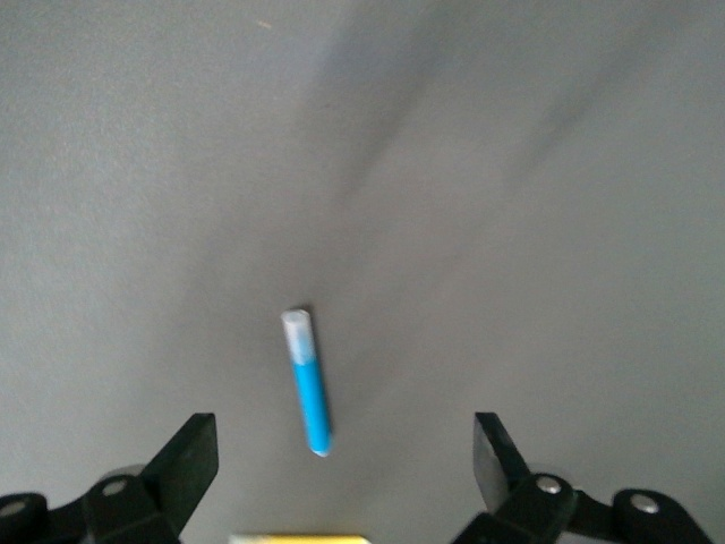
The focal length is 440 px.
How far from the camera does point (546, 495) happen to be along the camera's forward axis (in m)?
0.100

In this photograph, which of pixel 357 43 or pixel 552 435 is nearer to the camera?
pixel 357 43

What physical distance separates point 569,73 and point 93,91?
0.784ft

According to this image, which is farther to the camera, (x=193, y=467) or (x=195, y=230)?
(x=195, y=230)

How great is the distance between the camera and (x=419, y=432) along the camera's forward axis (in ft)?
1.215

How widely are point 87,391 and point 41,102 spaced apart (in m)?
0.181

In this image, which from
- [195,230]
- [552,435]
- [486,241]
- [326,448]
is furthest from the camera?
[552,435]

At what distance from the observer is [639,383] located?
394 mm

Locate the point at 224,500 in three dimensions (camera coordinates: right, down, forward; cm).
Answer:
(-12.0, 19.3, 37.0)

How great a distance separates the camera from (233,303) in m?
0.271

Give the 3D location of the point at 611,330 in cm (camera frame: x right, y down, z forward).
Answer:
(19.7, 4.5, 34.9)

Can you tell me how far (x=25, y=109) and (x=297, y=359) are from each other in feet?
0.652

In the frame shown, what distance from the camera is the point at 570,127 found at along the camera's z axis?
0.252 meters

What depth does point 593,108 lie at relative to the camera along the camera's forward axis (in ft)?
0.816

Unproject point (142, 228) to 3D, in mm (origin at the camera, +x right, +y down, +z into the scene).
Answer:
(-121, -24, 236)

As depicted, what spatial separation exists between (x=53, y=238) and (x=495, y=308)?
10.81 inches

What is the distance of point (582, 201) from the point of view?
0.280 metres

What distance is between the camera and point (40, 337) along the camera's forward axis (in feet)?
0.845

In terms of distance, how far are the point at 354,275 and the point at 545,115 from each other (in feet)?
0.476

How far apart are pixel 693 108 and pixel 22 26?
0.349 meters

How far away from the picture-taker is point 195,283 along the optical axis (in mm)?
259

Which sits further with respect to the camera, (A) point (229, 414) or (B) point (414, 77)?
(A) point (229, 414)

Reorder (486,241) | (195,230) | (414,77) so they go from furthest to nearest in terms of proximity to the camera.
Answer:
1. (486,241)
2. (195,230)
3. (414,77)
